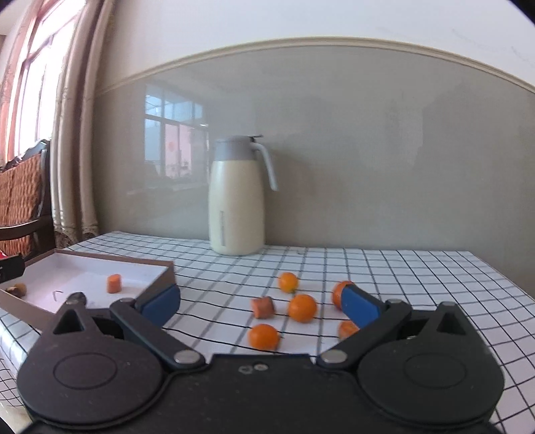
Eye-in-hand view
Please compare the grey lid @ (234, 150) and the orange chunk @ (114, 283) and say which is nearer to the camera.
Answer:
The orange chunk.
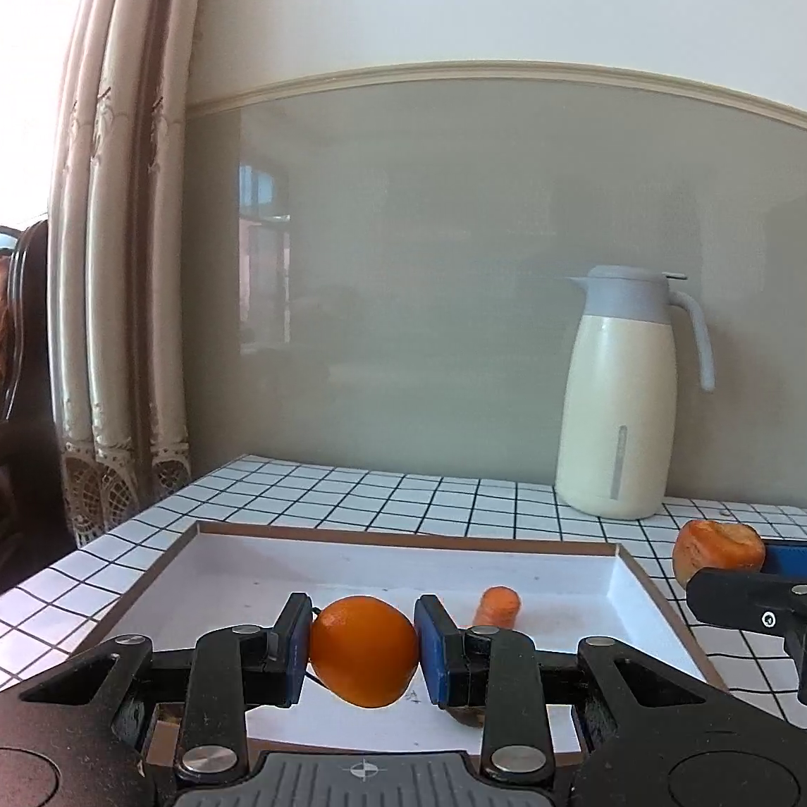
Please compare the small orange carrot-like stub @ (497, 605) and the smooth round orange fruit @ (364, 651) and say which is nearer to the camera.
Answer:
The smooth round orange fruit.
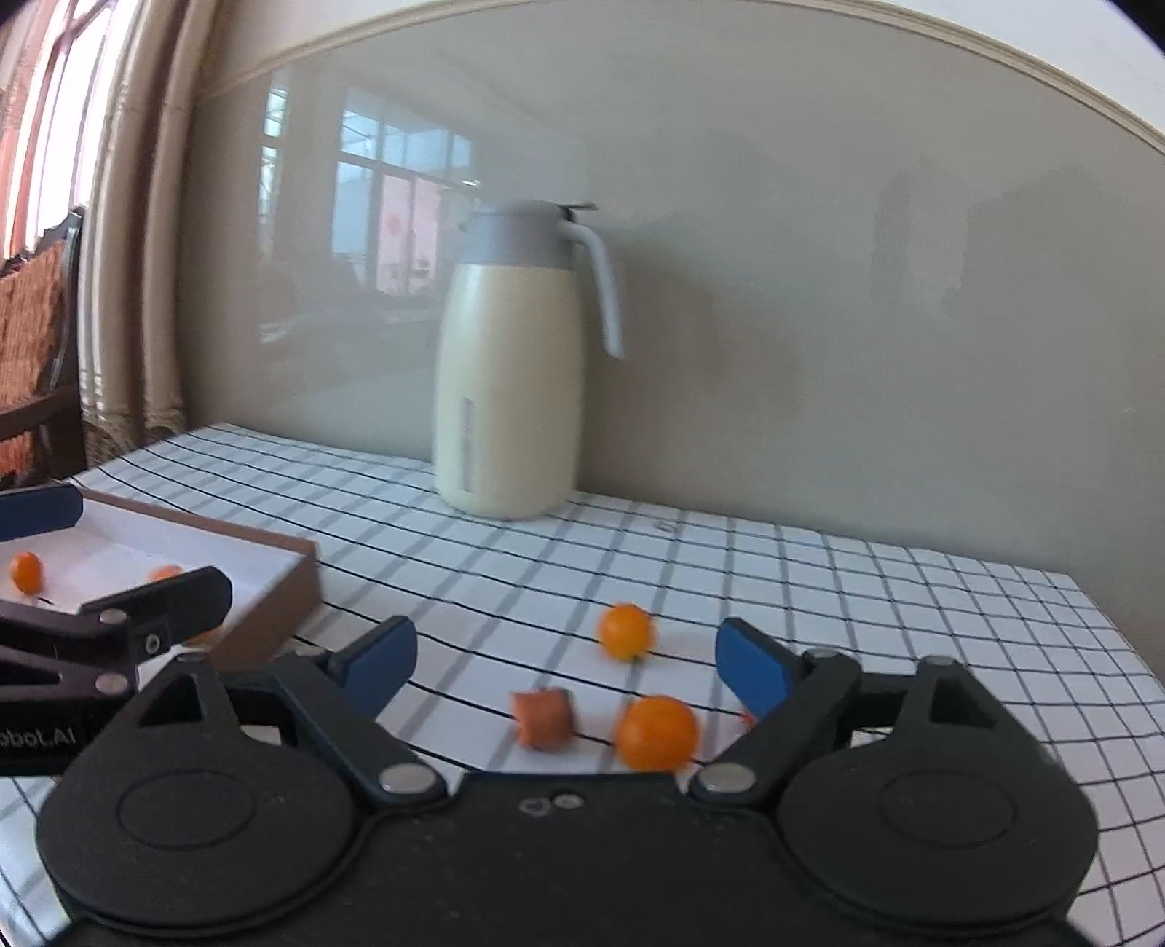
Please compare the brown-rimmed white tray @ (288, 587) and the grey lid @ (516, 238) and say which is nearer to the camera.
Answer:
The brown-rimmed white tray.
